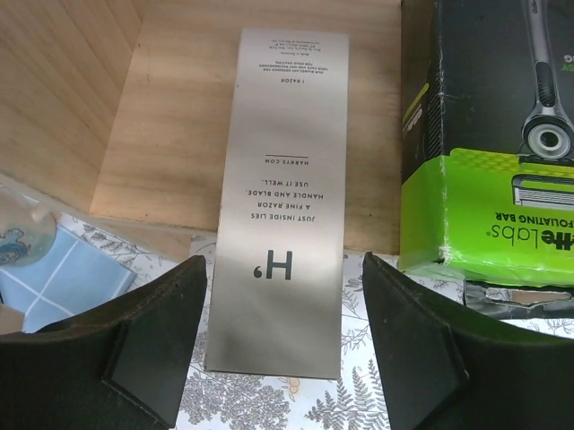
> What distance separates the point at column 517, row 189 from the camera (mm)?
145
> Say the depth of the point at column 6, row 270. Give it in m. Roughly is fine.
0.39
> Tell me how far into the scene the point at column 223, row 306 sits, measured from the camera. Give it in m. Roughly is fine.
0.15
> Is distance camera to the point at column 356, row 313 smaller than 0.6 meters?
yes
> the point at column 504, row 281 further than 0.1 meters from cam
yes
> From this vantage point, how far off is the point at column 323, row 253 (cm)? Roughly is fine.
15
